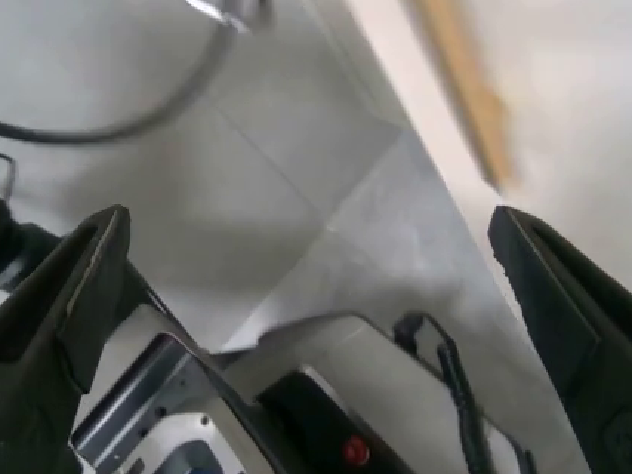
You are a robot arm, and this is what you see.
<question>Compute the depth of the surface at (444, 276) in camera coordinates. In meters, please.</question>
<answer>About 0.847 meters</answer>
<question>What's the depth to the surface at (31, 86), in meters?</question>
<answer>About 0.627 meters</answer>
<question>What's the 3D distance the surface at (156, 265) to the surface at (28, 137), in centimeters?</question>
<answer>About 30.8 centimeters</answer>
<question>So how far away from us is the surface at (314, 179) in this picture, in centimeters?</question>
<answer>About 97.1 centimeters</answer>
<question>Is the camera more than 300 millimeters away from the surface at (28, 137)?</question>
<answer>Yes</answer>
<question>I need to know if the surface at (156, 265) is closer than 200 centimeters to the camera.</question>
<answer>Yes</answer>
